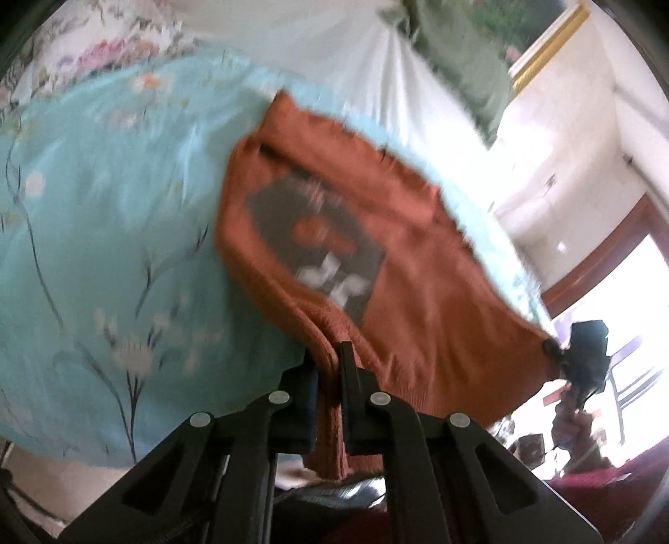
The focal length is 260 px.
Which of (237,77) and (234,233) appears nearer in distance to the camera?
(234,233)

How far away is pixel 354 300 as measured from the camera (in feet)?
0.689

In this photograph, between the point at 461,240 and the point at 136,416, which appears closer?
the point at 136,416

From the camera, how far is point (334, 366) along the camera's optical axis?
0.335 ft

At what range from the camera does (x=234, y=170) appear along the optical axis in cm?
22.2

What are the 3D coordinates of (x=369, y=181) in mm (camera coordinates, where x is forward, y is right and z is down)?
(395, 66, -161)

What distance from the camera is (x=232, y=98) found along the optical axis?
1.064 feet

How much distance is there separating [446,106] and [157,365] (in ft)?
3.047

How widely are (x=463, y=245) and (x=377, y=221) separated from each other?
23.8cm

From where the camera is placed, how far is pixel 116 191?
0.136 meters

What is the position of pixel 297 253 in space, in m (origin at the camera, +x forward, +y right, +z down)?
(0.205, -0.025, -0.022)

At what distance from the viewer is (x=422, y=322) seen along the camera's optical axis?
0.812 feet

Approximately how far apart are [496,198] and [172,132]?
1.281 meters

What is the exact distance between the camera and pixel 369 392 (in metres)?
0.083

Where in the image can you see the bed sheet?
(104, 250)

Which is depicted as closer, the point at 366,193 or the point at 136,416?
the point at 136,416

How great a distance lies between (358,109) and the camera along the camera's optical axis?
60.1 centimetres

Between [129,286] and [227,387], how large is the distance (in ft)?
0.261

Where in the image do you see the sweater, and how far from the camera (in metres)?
[418, 293], 0.273 metres
